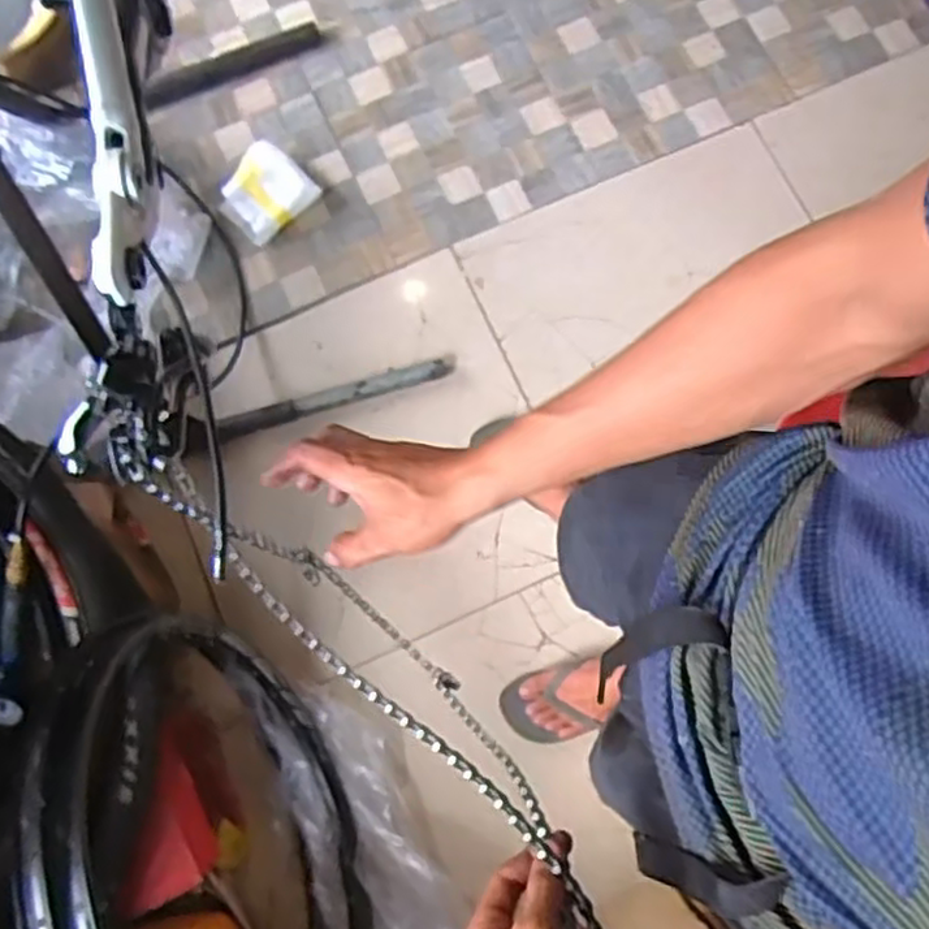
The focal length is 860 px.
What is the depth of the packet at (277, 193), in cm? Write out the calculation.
Opposite edges: (235, 224), (296, 162)
Actual size ≈ 15.4 cm
Size in the image = √((296 - 235)² + (224 - 162)²) = 87 px
Depth = focal length × actual size / size in the image = 860 × 15.4 / 87 = 152.2 cm
